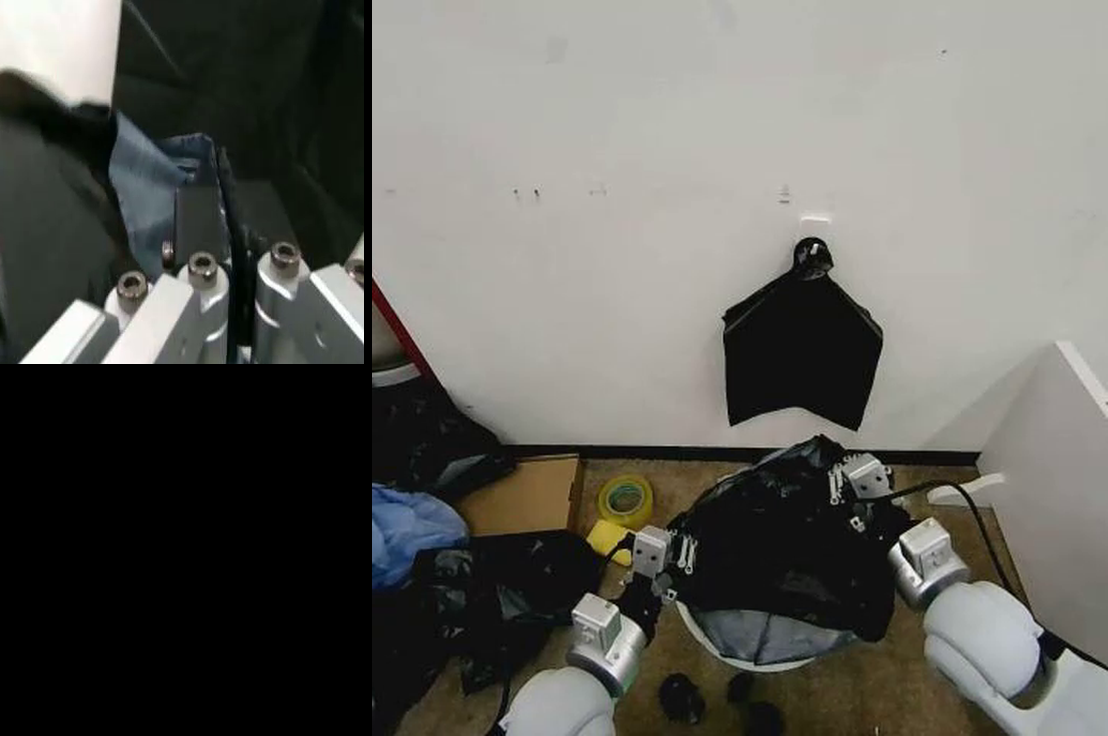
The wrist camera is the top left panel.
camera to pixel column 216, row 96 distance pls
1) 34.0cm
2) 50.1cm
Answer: 1) 34.0cm
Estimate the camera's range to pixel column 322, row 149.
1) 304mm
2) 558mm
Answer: 1) 304mm
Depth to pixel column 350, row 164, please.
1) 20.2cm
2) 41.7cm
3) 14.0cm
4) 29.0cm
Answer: 4) 29.0cm
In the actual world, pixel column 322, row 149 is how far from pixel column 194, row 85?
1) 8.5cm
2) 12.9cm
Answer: 2) 12.9cm
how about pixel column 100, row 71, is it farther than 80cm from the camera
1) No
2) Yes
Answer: 1) No
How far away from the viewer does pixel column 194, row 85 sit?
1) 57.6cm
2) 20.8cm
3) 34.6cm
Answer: 3) 34.6cm
